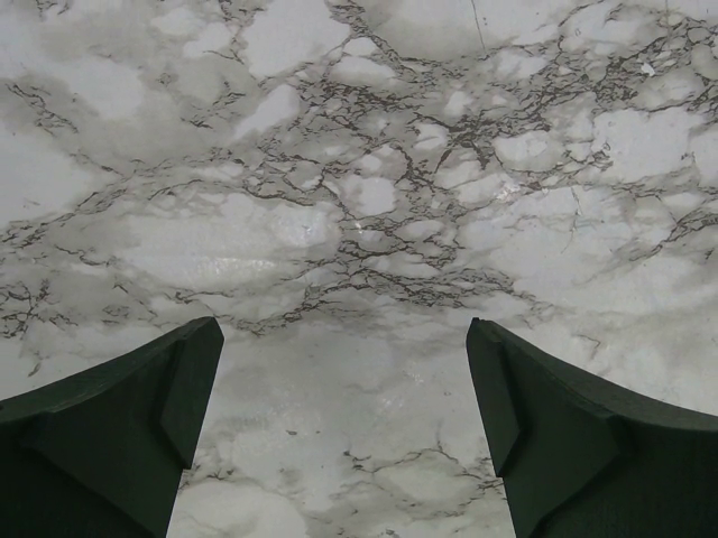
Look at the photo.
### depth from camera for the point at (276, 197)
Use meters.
0.240 m

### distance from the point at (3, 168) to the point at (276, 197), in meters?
0.145 m

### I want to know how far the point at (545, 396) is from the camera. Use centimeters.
9.0 cm

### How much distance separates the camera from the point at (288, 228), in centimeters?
24.1 cm

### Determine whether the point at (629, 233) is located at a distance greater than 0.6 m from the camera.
no

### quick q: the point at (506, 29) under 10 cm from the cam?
no

